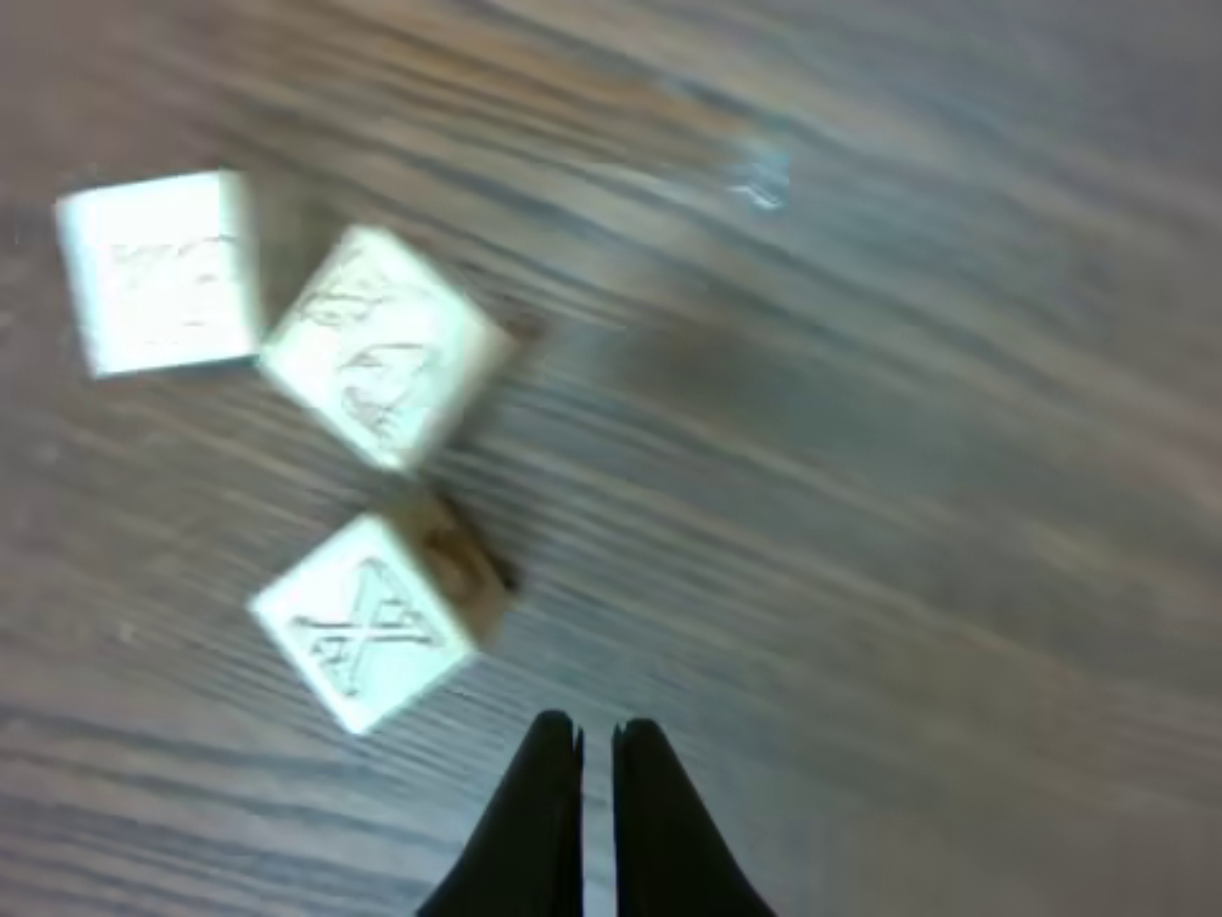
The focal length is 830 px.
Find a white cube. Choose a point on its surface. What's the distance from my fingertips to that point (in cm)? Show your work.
Where the fingertips would meet: pixel (616, 758), depth: about 9.5 cm
White cube: pixel (159, 245), depth: about 13.5 cm
Ahead = object depth - fingertip depth = 13.5 - 9.5 = 4.0 cm
Right of the fingertips: about -7.6 cm
Down from the fingertips: about -6.9 cm
Total distance = sqrt(ahead^2 + right^2 + down^2) = sqrt(4.0^2 + (-7.6)^2 + (-6.9)^2) = 11.0 cm
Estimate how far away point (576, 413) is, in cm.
16.3
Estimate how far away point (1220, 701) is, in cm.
15.8
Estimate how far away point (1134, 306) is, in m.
0.15
